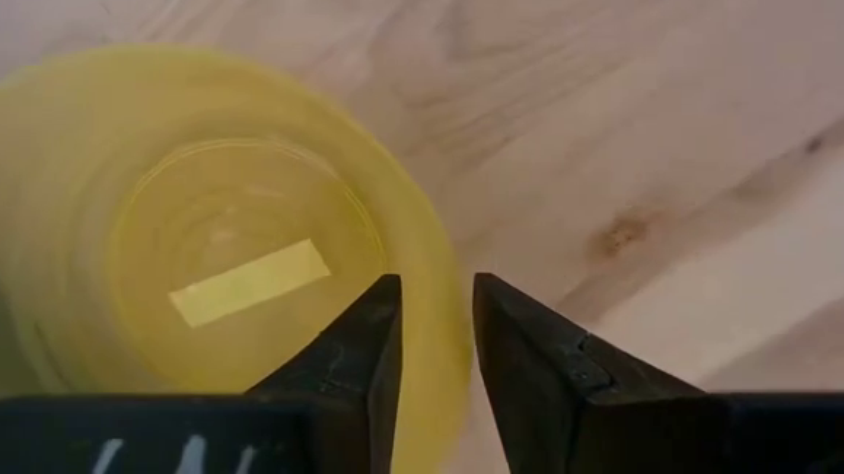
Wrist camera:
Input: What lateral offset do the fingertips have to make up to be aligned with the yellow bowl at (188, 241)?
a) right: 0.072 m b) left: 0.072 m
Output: b
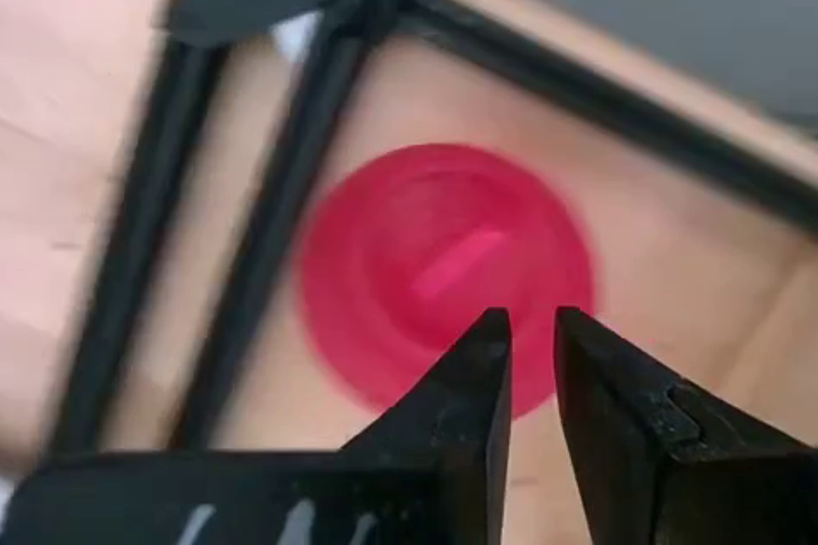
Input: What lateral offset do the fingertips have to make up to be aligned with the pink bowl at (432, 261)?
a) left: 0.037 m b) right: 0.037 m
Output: a
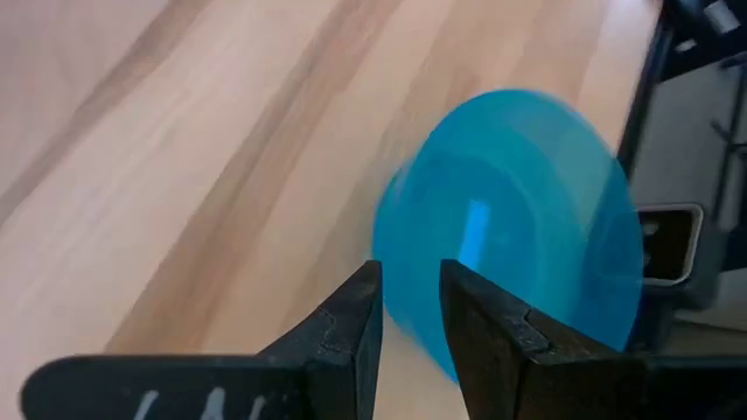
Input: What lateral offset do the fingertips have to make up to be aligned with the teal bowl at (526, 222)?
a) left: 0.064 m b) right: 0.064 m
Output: b
